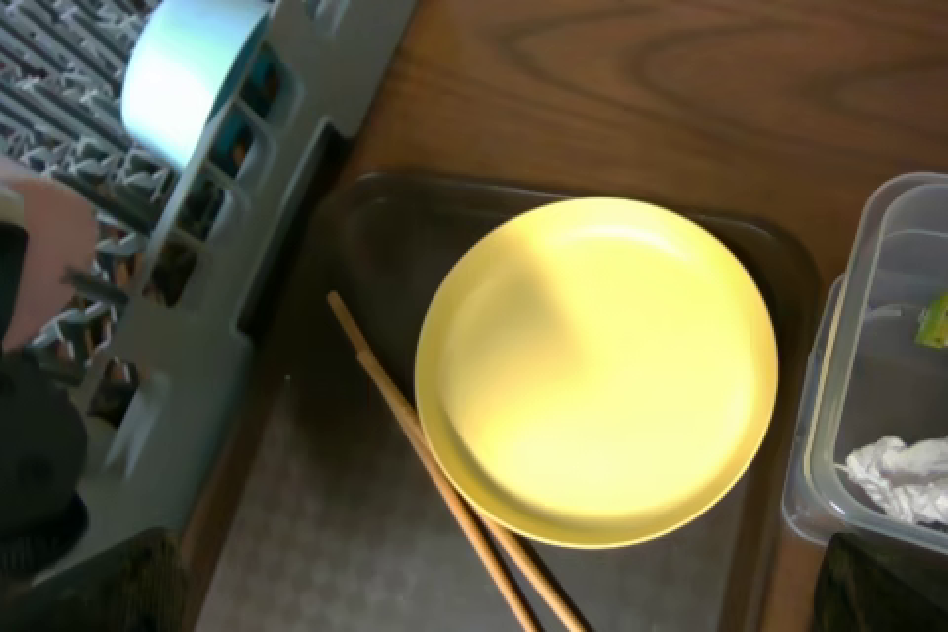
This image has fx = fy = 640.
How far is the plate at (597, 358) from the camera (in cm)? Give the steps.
Real span ≈ 18.7 cm
Opposite edges: (415, 372), (777, 372)
Apparent span = 777 − 415 = 362 px
Depth = focal length × real span / apparent span = 640 × 18.7 / 362 = 33.1 cm
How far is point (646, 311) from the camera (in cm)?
34.9
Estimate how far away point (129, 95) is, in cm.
33.6
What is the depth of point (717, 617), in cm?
30.0
